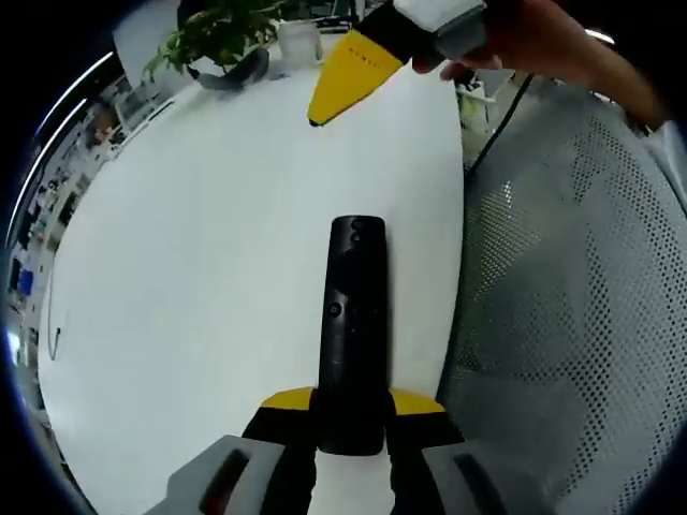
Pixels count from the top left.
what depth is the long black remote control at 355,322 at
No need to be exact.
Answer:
11 cm
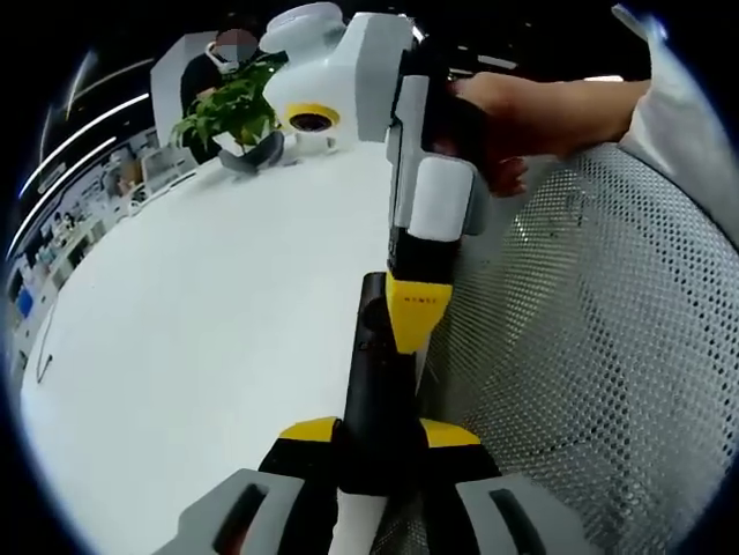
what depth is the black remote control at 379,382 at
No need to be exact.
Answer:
11 cm
